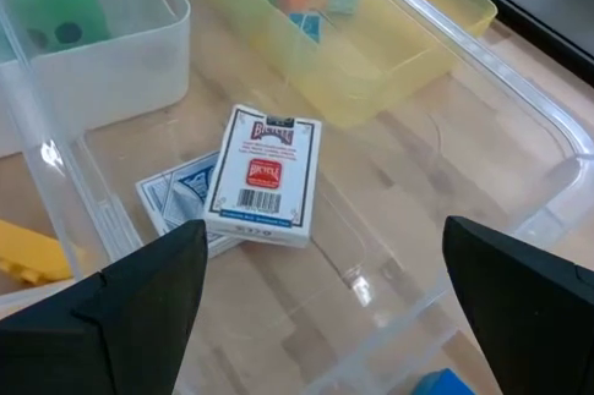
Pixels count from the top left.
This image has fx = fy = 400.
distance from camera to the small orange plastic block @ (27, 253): 22.3 centimetres
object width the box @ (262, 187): 6.4 centimetres
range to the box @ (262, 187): 25.5 centimetres
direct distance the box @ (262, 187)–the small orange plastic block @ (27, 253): 13.8 centimetres
